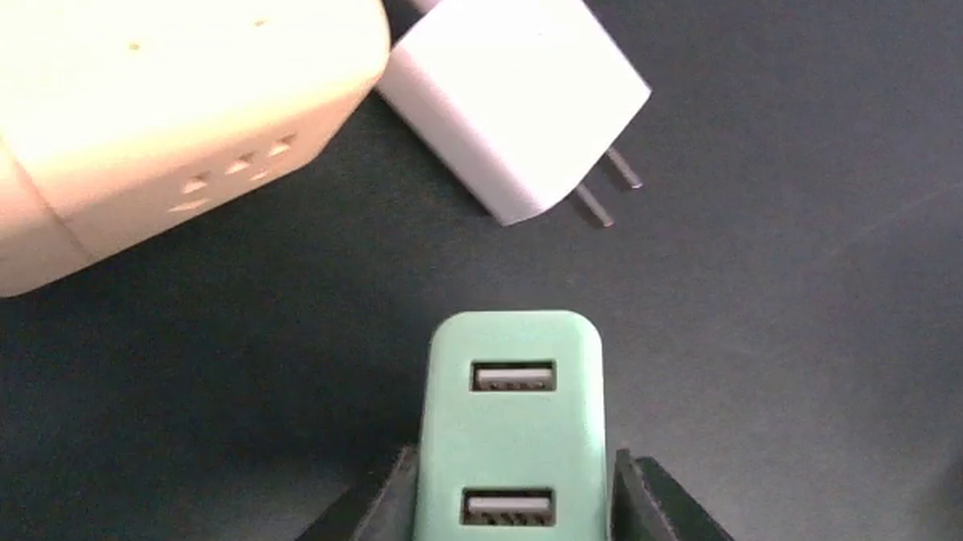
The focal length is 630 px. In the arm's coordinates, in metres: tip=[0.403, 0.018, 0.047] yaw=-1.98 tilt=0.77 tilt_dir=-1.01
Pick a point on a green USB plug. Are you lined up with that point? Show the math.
Green USB plug: pixel (511, 532)
Spot straight below the gripper: (518, 488)
Gap right in the image ~ -0.006 m
Gap up in the image ~ -0.004 m
Image right, in the arm's axes = (cos(yaw), sin(yaw)) = (cos(-1.98), sin(-1.98)) = (-0.398, -0.917)
Image up, in the arm's axes = (-sin(yaw), cos(yaw)) = (0.917, -0.398)
Move = gap right * image right + gap up * image up = -0.006 * (-0.398, -0.917) + (-0.004) * (0.917, -0.398) = (-0.001, 0.007) m
New position = tip + move = (0.403, 0.018) + (-0.001, 0.007) = (0.402, 0.025) m
Length of the move = sqrt((-0.001)**2 + 0.007**2) = 0.007 m
Lined up (within 0.02 m)? 0.007 < 0.02, so yes
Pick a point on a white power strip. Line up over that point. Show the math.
White power strip: pixel (195, 29)
Spot straight below the gripper: (518, 488)
Gap right in the image ~ -0.049 m
Gap up in the image ~ 0.052 m
Image right, in the arm's axes = (cos(yaw), sin(yaw)) = (cos(-1.98), sin(-1.98)) = (-0.398, -0.917)
Image up, in the arm's axes = (-sin(yaw), cos(yaw)) = (0.917, -0.398)
Move = gap right * image right + gap up * image up = -0.049 * (-0.398, -0.917) + 0.052 * (0.917, -0.398) = (0.067, 0.024) m
New position = tip + move = (0.403, 0.018) + (0.067, 0.024) = (0.470, 0.042) m
Length of the move = sqrt(0.067**2 + 0.024**2) = 0.071 m
Lined up before moving (within 0.02 m)? 0.071 >= 0.02, so no
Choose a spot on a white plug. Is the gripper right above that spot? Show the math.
White plug: pixel (507, 77)
Spot straight below the gripper: (518, 488)
Gap right in the image ~ 0.003 m
Gap up in the image ~ 0.071 m
Image right, in the arm's axes = (cos(yaw), sin(yaw)) = (cos(-1.98), sin(-1.98)) = (-0.398, -0.917)
Image up, in the arm's axes = (-sin(yaw), cos(yaw)) = (0.917, -0.398)
Move = gap right * image right + gap up * image up = 0.003 * (-0.398, -0.917) + 0.071 * (0.917, -0.398) = (0.064, -0.031) m
New position = tip + move = (0.403, 0.018) + (0.064, -0.031) = (0.467, -0.013) m
Length of the move = sqrt(0.064**2 + (-0.031)**2) = 0.071 m
Lined up (within 0.02 m)? 0.071 >= 0.02, so no
